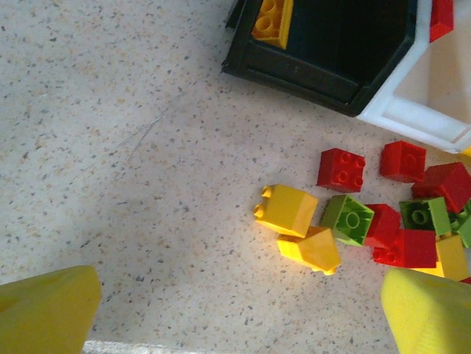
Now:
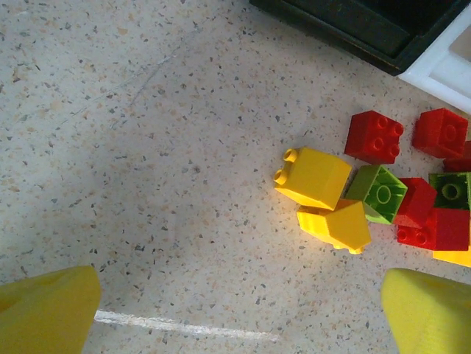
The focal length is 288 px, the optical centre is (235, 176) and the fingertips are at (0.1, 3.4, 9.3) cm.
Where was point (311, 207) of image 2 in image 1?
[287, 235]
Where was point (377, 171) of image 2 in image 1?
[344, 200]
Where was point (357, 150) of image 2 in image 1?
[327, 182]
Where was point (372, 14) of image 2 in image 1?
[323, 72]
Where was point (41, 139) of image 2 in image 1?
[57, 193]
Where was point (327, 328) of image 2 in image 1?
[313, 345]
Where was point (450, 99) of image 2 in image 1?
[405, 132]
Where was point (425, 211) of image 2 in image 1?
[392, 232]
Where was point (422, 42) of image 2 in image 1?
[369, 90]
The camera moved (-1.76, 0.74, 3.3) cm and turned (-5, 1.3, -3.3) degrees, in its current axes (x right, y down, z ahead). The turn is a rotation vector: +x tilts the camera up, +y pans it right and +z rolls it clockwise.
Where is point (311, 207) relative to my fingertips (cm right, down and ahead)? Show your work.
Same point in image 1: (287, 235)
Lens distortion: small
Without the rotation = (287, 235) rotated by (5, -1.3, 3.3) degrees = (277, 212)
Parallax in x = 277 - 311 = -34 px
Pixels from centre = 277 - 235 = 42 px
Depth = (focal length × move right - pixels from centre × move ahead) / parallax = (288 × (-1.76) - 42 × 3.3) / (-34) = (-506.88 - 138.6) / (-34) = -645.48 / (-34) = 19.0 cm
Right of the camera = (x - centre x) × depth / focal length = (311 - 235) × 19.0 / 288 = 5.0 cm
Down from the camera = (y - centre y) × depth / focal length = (207 - 176) × 19.0 / 288 = 2.0 cm
Offset = (right, down, depth) - fingertips = (5.0, 2.0, 19.0) - (0.1, 3.4, 9.3) = (4.9, -1.4, 9.7) cm
If I closed now, would that point be between the fingertips? no
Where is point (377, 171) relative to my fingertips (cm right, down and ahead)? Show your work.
Same point in image 1: (344, 200)
Lens distortion: small
Without the rotation = (344, 200) rotated by (5, -1.3, 3.3) degrees = (335, 181)
Parallax in x = 335 - 377 = -42 px
Pixels from centre = 335 - 235 = 100 px
Depth = (focal length × move right - pixels from centre × move ahead) / parallax = (288 × (-1.76) - 100 × 3.3) / (-42) = (-506.88 - 330) / (-42) = -836.88 / (-42) = 19.9 cm
Right of the camera = (x - centre x) × depth / focal length = (377 - 235) × 19.9 / 288 = 9.8 cm
Down from the camera = (y - centre y) × depth / focal length = (171 - 176) × 19.9 / 288 = -0.3 cm
Offset = (right, down, depth) - fingertips = (9.8, -0.3, 19.9) - (0.1, 3.4, 9.3) = (9.7, -3.7, 10.6) cm
If I closed now, would that point be between the fingertips? no
